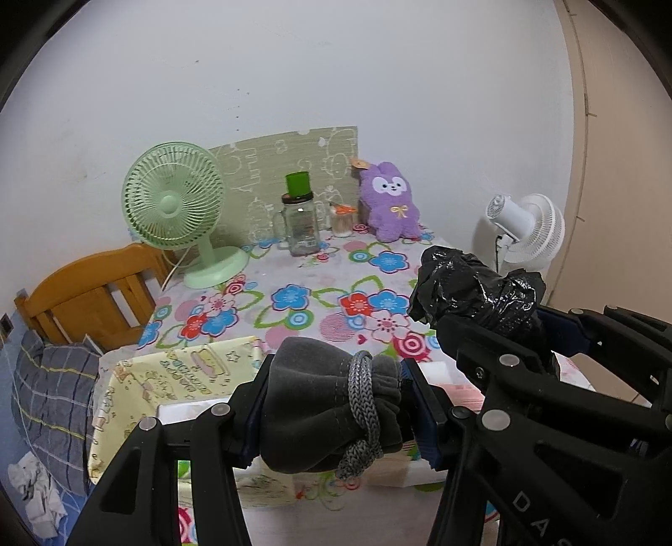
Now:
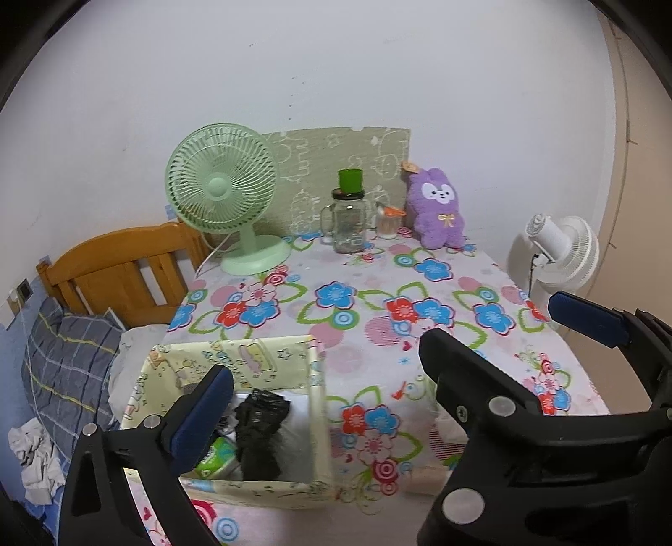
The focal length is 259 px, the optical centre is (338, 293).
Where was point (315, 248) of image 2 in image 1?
[272, 254]
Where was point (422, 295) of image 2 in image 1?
[377, 288]
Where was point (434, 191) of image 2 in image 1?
[384, 185]
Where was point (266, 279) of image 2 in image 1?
[225, 289]
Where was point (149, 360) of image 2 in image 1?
[115, 374]
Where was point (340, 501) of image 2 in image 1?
[304, 498]
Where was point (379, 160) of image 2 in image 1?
[328, 161]
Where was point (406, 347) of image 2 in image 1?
[361, 340]
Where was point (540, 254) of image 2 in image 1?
[503, 235]
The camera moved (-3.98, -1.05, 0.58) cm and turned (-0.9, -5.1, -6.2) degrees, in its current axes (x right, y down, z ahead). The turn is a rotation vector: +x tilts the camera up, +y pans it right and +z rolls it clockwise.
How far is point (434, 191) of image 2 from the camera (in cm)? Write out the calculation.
Match in image 1: (384, 185)
Lens distortion: too large to triangulate
Estimated depth ≈ 57.0 cm
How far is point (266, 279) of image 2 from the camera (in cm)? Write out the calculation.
Match in image 1: (225, 289)
Lens distortion: too large to triangulate
Estimated depth ≈ 52.1 cm
